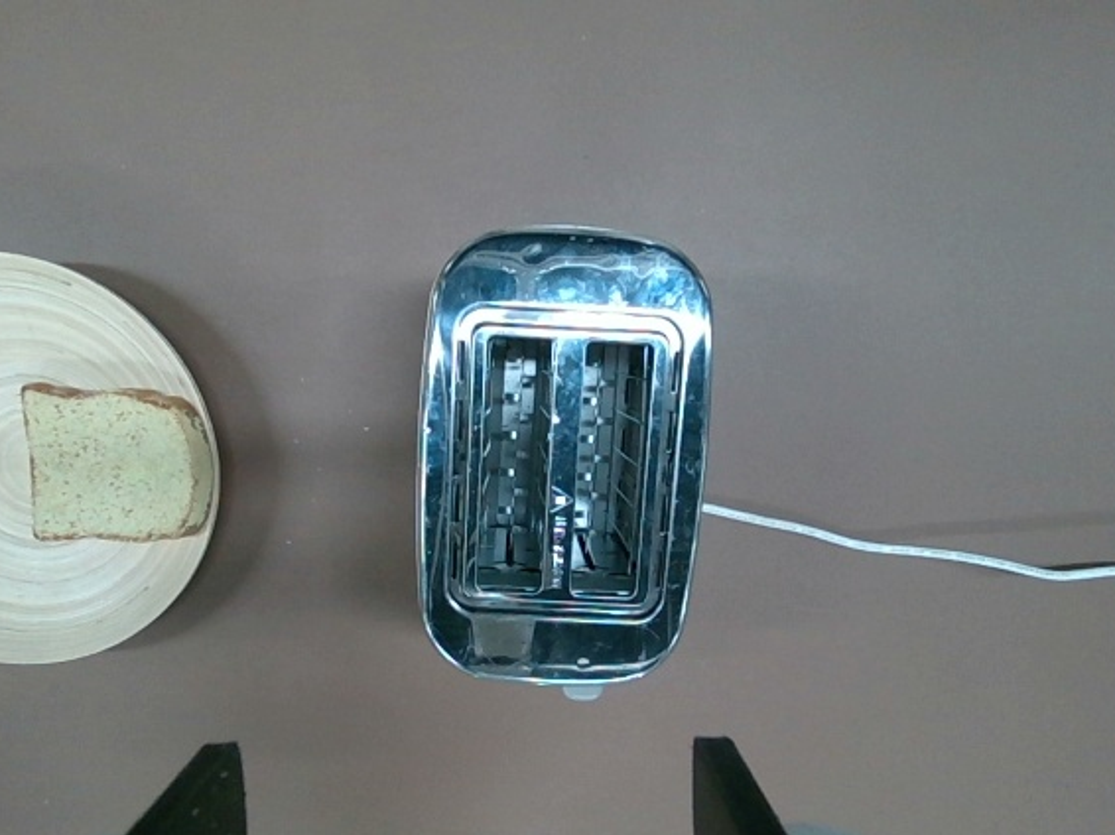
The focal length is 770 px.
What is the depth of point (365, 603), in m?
0.607
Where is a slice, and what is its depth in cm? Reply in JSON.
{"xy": [117, 457], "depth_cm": 55.0}
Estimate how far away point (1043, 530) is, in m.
0.599
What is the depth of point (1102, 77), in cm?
54.7
